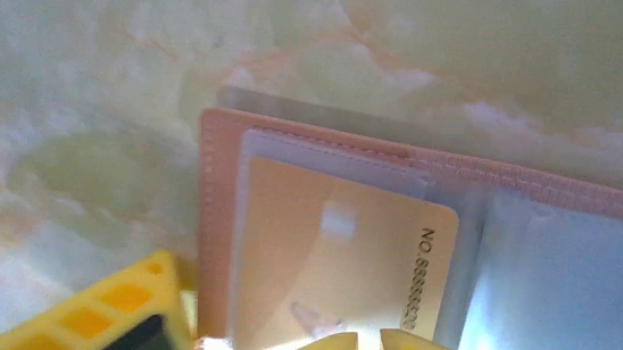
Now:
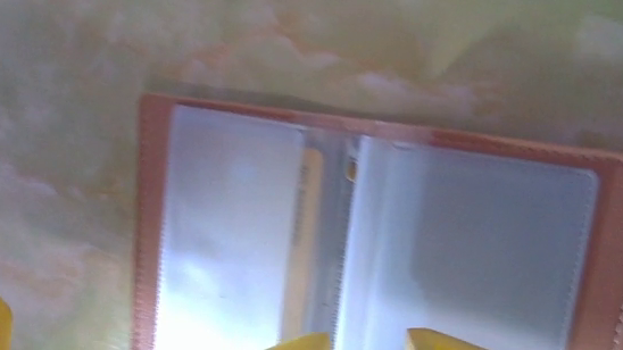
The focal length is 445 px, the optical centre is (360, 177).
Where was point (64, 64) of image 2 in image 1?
[86, 64]
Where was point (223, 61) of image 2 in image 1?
[277, 73]
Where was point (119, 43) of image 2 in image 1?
[149, 42]
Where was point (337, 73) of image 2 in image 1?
[433, 99]
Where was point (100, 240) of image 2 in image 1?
hidden
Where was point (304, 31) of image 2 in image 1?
[387, 38]
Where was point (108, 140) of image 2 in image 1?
[139, 159]
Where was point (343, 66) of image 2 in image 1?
[443, 90]
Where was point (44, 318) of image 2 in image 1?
hidden
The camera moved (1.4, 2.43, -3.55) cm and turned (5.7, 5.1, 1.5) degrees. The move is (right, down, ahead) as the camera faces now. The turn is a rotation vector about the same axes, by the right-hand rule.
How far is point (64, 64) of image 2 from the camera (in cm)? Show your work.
Same point in image 1: (86, 64)
Lens distortion: small
Corrected for the turn = (86, 64) rotated by (-5.7, -5.1, -1.5) degrees = (32, 113)
Disparity in y = 113 − 64 = 49 px
Pixels from centre = 113 − 177 = -64 px
Depth = (focal length × move down − pixels from centre × move ahead) ÷ disparity = (445 × 2.43 − (-64) × (-3.55)) ÷ 49 = (1081.35 − 227.2) ÷ 49 = 854.15 ÷ 49 = 17.4 cm
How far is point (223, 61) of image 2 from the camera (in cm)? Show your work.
Same point in image 1: (277, 73)
Lens distortion: small
Corrected for the turn = (277, 73) rotated by (-5.7, -5.1, -1.5) degrees = (235, 120)
Disparity in y = 120 − 61 = 59 px
Pixels from centre = 120 − 177 = -57 px
Depth = (focal length × move down − pixels from centre × move ahead) ÷ disparity = (445 × 2.43 − (-57) × (-3.55)) ÷ 59 = (1081.35 − 202.35) ÷ 59 = 879 ÷ 59 = 14.9 cm
